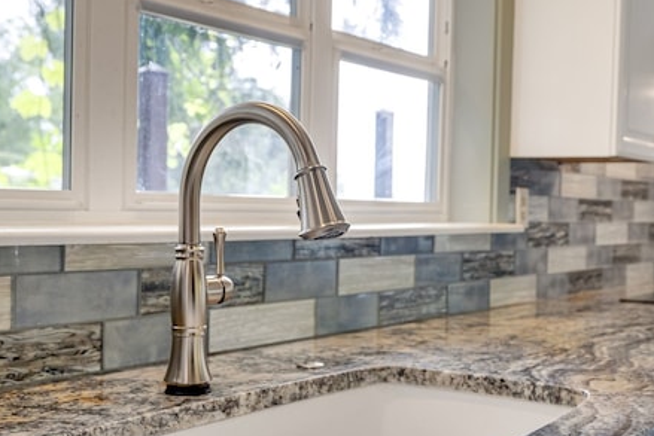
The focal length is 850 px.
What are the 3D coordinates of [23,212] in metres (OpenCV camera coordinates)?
(-0.50, -0.01, 1.44)

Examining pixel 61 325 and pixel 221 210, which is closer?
pixel 61 325

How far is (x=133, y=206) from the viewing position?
1600 millimetres

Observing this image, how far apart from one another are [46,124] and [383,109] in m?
1.00

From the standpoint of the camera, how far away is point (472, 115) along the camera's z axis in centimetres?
245

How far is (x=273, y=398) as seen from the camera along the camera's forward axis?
1.35 metres

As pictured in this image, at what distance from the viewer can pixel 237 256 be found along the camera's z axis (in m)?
1.67

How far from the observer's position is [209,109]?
5.79 ft

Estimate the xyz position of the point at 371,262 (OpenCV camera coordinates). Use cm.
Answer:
(11, 11, 201)

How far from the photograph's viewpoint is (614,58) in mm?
2309

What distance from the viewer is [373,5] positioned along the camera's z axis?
2.21 meters

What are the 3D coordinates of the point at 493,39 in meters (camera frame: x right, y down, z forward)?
(0.48, -0.51, 2.42)

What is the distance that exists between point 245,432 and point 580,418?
0.50 meters

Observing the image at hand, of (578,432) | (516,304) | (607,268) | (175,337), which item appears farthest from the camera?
(607,268)

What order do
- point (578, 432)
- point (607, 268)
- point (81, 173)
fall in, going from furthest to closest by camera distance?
point (607, 268) → point (81, 173) → point (578, 432)

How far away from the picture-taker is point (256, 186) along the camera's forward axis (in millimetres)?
1885

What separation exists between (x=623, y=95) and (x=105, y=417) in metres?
1.74

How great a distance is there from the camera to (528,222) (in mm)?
2586

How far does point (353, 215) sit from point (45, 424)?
1150mm

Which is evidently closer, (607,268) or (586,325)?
(586,325)

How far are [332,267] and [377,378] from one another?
0.41 metres

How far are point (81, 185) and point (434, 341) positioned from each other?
806 mm

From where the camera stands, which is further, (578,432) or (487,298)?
(487,298)
